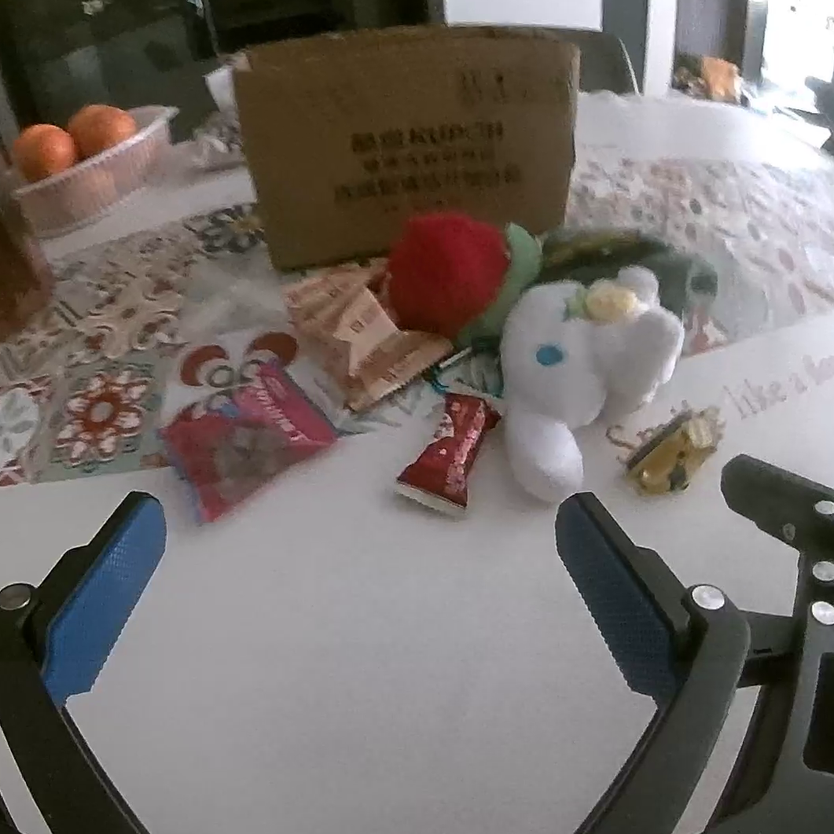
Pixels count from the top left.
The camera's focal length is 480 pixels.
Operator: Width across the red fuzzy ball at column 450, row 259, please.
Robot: 64 millimeters.
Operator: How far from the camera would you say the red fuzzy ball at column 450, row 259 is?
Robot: 249 millimeters.
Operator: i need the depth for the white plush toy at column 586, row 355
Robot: 204 millimeters.
